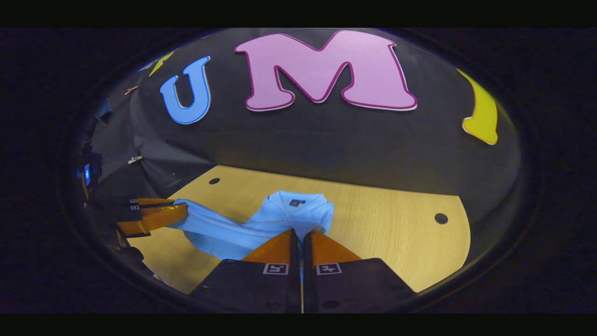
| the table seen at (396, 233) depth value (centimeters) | 27.4 |
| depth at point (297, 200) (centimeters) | 41.0 |
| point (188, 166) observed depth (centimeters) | 60.4 |
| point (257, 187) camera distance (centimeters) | 50.5 |
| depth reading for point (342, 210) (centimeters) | 38.3 |
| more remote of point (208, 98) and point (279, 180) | point (279, 180) |
